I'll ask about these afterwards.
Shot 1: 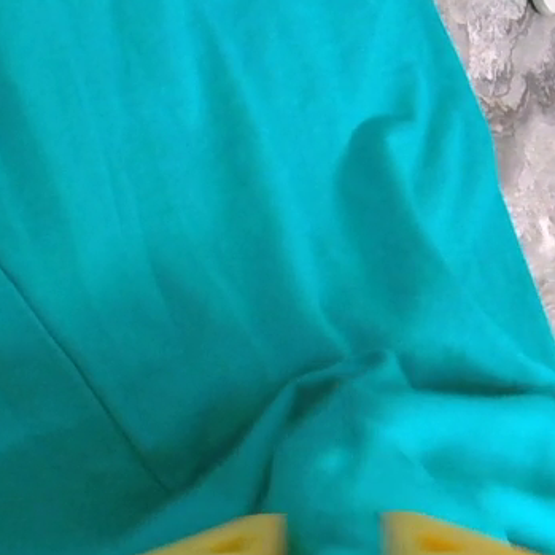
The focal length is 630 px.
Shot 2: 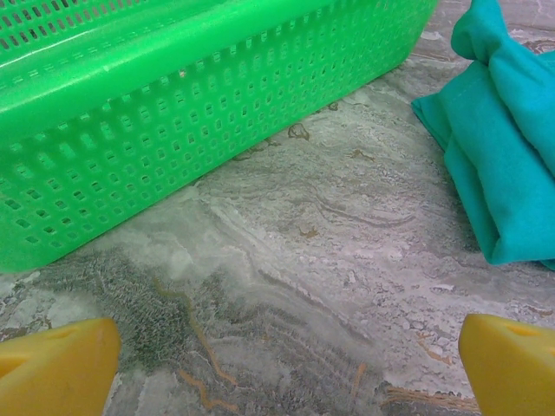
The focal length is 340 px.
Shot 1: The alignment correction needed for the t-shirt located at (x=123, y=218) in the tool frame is 5.2 cm to the left and 2.5 cm up.
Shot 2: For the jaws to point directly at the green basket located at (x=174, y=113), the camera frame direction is up.
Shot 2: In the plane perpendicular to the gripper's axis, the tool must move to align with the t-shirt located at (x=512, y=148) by 9.4 cm to the right and 3.4 cm up.
